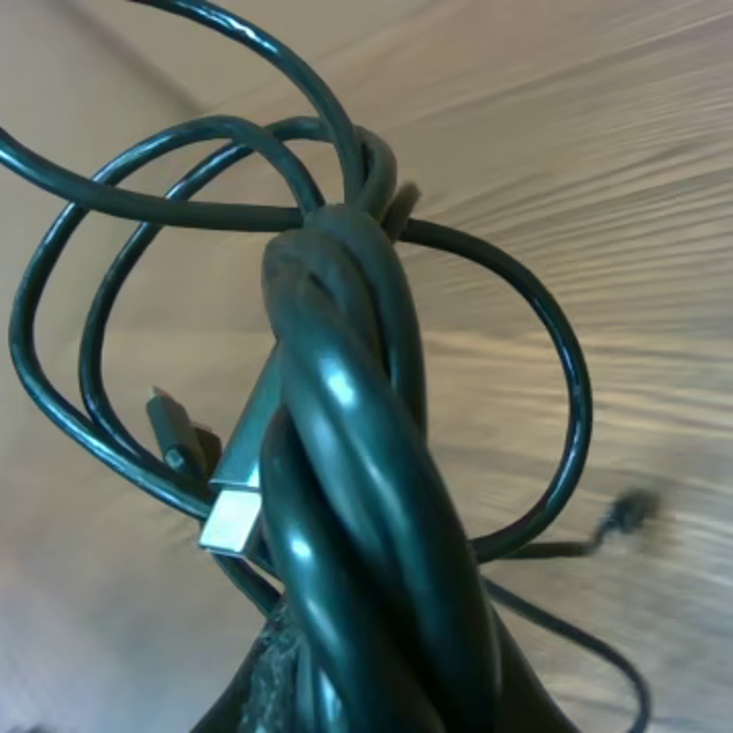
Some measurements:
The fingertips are 20.7cm off the table.
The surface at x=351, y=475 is 24.1cm above the table.
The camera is 28.4cm above the table.
